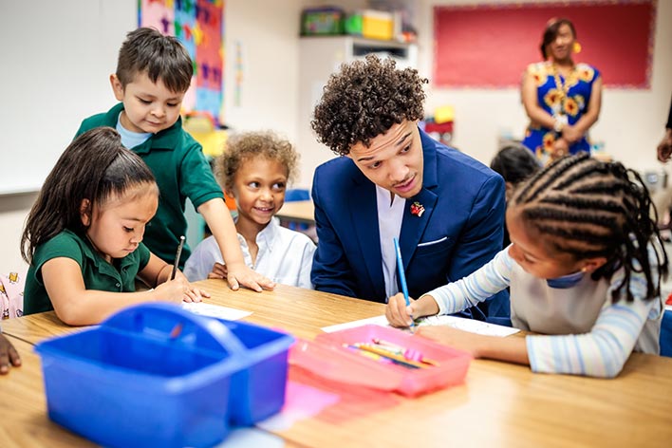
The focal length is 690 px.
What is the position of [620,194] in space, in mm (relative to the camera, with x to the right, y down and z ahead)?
(501, -53, 1213)

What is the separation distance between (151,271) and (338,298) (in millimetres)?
600

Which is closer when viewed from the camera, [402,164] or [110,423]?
[110,423]

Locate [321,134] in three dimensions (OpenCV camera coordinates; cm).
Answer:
(-4, -23, 178)

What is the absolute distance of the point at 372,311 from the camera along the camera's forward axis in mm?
1569

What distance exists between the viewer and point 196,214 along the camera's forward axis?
12.6ft

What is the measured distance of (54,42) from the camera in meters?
3.49

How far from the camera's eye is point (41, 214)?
1.57 m

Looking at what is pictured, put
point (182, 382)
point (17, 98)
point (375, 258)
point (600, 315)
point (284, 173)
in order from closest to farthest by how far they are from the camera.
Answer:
point (182, 382) → point (600, 315) → point (375, 258) → point (284, 173) → point (17, 98)

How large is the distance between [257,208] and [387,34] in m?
4.26

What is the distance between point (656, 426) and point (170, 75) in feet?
5.23

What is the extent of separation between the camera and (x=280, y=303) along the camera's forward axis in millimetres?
1632

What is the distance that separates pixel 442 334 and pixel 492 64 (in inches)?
213

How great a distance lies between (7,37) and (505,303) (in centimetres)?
261

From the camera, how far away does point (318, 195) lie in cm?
198

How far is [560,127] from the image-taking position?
15.0 feet

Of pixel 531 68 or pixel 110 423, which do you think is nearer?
pixel 110 423

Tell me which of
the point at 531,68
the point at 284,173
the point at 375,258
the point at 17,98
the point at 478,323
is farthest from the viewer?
the point at 531,68

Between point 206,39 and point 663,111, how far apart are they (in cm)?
378

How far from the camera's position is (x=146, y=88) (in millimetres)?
2045

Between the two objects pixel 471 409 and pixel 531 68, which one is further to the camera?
pixel 531 68

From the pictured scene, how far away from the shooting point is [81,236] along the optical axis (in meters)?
1.60

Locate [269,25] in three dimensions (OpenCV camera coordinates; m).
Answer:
(-0.56, -1.68, 5.80)
